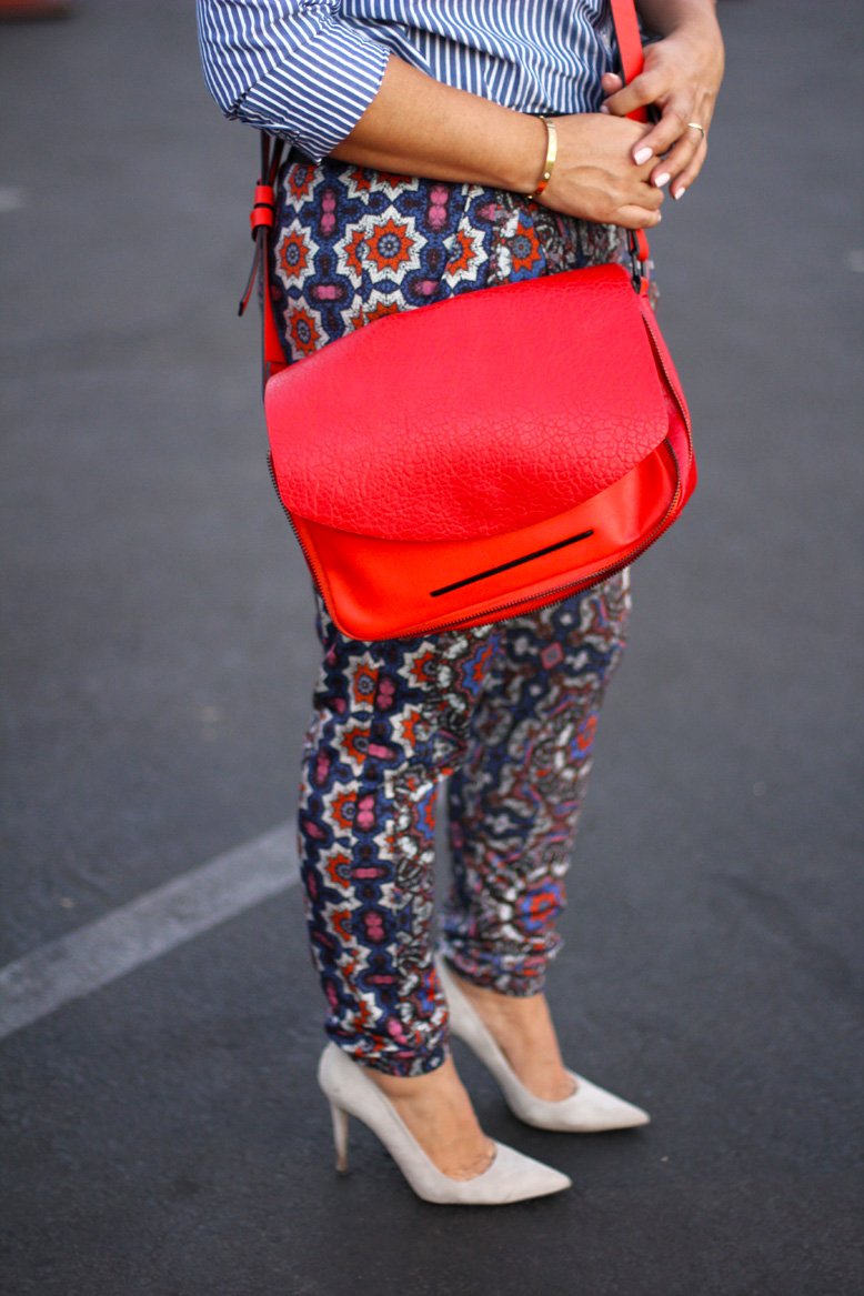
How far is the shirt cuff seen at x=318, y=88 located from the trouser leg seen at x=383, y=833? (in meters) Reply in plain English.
Roughly 0.61m.
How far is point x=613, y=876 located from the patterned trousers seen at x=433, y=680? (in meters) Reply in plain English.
Roughly 0.71m.
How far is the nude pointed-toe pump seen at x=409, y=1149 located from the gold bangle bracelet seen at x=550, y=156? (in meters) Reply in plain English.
Roughly 0.88m.
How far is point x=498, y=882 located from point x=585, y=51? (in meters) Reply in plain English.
Roughly 0.75m.
